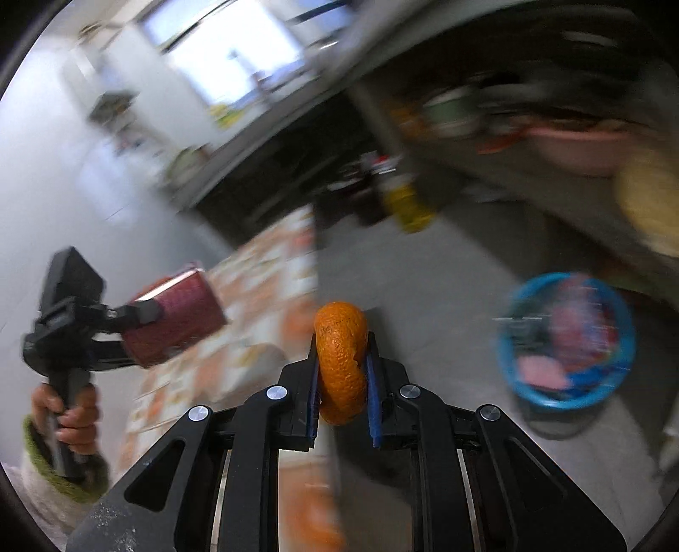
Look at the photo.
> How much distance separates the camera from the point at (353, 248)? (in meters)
1.263 meters
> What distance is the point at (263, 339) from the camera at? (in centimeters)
28.6 centimeters
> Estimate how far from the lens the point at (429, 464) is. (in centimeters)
4.7 centimeters
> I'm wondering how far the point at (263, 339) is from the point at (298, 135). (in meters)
1.290 meters
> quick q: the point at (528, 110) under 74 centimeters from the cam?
yes
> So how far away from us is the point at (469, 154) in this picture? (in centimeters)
53.2 centimeters
